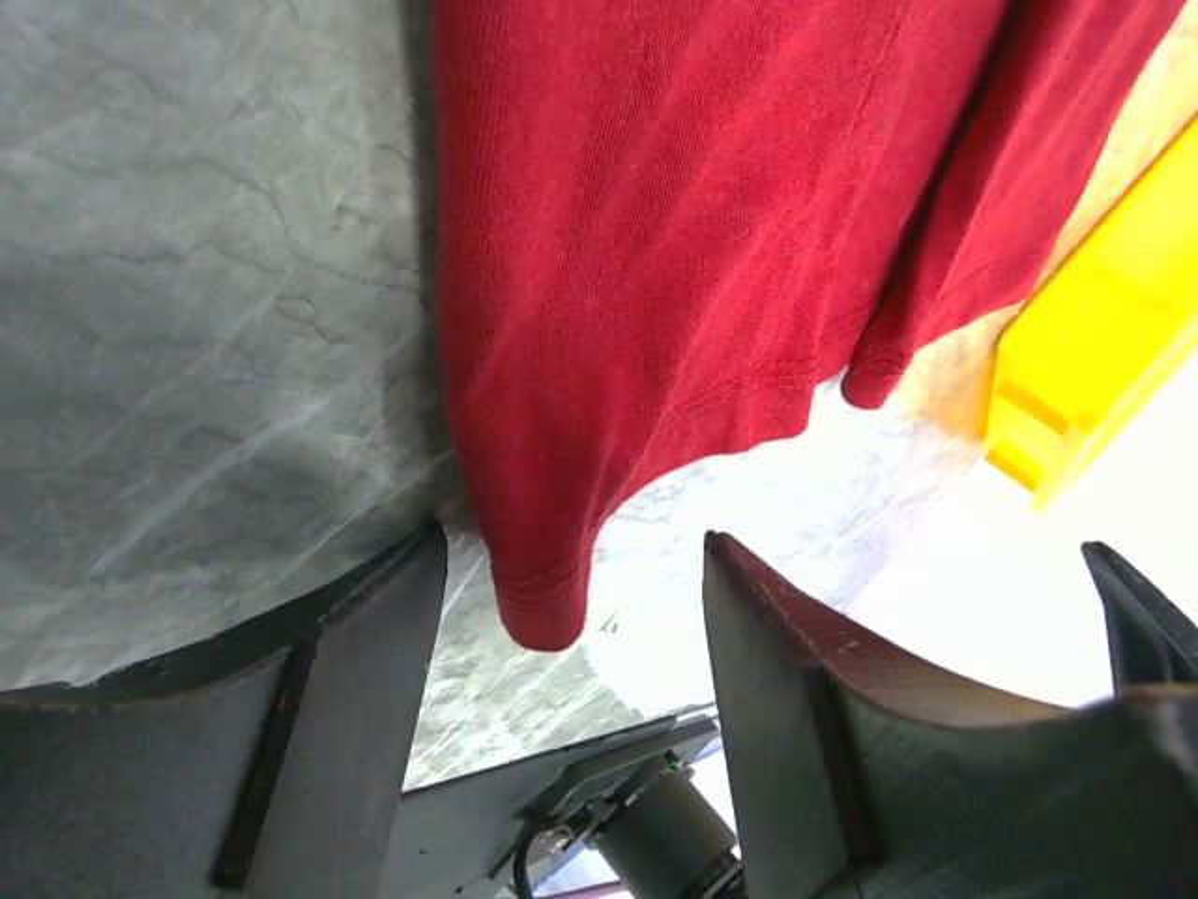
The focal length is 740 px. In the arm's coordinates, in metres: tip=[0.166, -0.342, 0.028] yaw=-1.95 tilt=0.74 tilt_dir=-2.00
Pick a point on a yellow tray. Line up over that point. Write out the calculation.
Yellow tray: at (1109, 326)
Going straight down, the gripper lands at: (567, 541)
Offset right in the image ≈ 0.297 m
Offset up in the image ≈ -0.101 m (measured in the arm's xy plane; from this camera angle, the point appears above the landing spot)
Image right, in the arm's axes = (cos(yaw), sin(yaw)) = (cos(-1.95), sin(-1.95)) = (-0.370, -0.929)
Image up, in the arm's axes = (-sin(yaw), cos(yaw)) = (0.929, -0.370)
Move = offset right × image right + offset up × image up = 0.297 × (-0.370, -0.929) + (-0.101) × (0.929, -0.370) = (-0.204, -0.239) m
New position = tip + move = (0.166, -0.342) + (-0.204, -0.239) = (-0.038, -0.581) m
Length of the move = √((-0.204)² + (-0.239)²) = 0.314 m
Already lined up (within 0.02 m)? 0.314 ≥ 0.02, so no
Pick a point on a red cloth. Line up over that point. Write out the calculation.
Red cloth: at (717, 205)
Going straight down, the gripper lands at: (567, 541)
Offset right in the image ≈ 0.046 m
Offset up in the image ≈ 0.053 m
Image right, in the arm's axes = (cos(yaw), sin(yaw)) = (cos(-1.95), sin(-1.95)) = (-0.370, -0.929)
Image up, in the arm's axes = (-sin(yaw), cos(yaw)) = (0.929, -0.370)
Move = offset right × image right + offset up × image up = 0.046 × (-0.370, -0.929) + 0.053 × (0.929, -0.370) = (0.032, -0.062) m
New position = tip + move = (0.166, -0.342) + (0.032, -0.062) = (0.198, -0.404) m
Length of the move = √(0.032² + (-0.062)²) = 0.070 m
Already lined up (within 0.02 m)? 0.070 ≥ 0.02, so no
